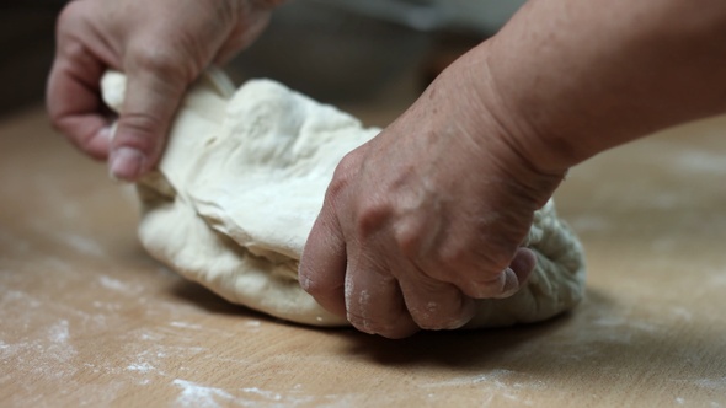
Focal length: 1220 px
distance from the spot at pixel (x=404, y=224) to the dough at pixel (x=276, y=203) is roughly 10.6 centimetres
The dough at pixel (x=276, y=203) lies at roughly 61.7 centimetres from the camera.
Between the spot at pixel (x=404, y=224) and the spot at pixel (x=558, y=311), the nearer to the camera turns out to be the spot at pixel (x=404, y=224).
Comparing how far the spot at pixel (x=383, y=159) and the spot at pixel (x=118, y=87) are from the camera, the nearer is the spot at pixel (x=383, y=159).
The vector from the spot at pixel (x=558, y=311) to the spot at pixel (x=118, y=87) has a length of 27.6 centimetres.
